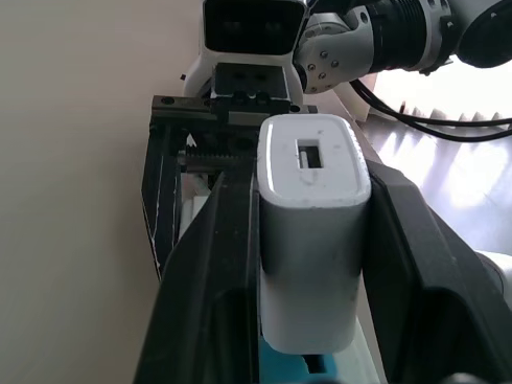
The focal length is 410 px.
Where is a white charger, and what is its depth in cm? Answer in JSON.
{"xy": [311, 232], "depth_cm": 8.0}
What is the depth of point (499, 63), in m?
0.289
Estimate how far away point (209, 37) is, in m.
0.186
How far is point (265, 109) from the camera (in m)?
0.191
